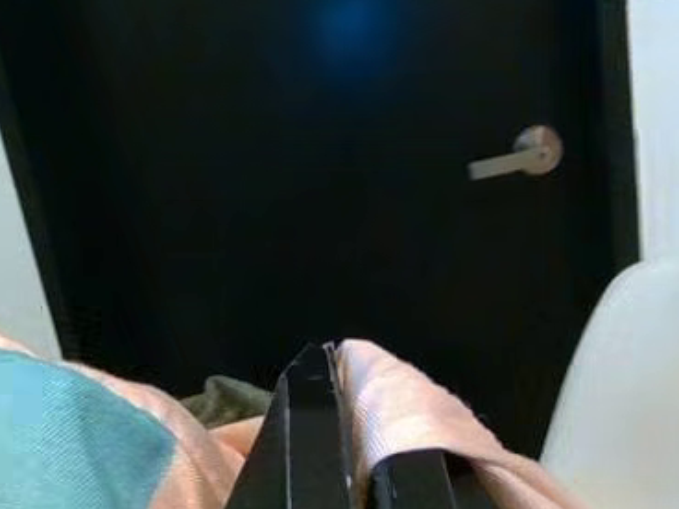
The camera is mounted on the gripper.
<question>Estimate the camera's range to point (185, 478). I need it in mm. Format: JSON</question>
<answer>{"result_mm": 88}</answer>
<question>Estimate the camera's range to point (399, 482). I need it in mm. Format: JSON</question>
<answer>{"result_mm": 75}</answer>
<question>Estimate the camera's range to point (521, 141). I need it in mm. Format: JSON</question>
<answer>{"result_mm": 958}</answer>
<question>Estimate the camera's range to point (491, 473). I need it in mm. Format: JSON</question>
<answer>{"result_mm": 83}</answer>
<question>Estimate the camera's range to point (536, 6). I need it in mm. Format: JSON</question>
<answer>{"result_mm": 894}</answer>
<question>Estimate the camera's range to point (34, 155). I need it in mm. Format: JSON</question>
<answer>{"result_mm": 1010}</answer>
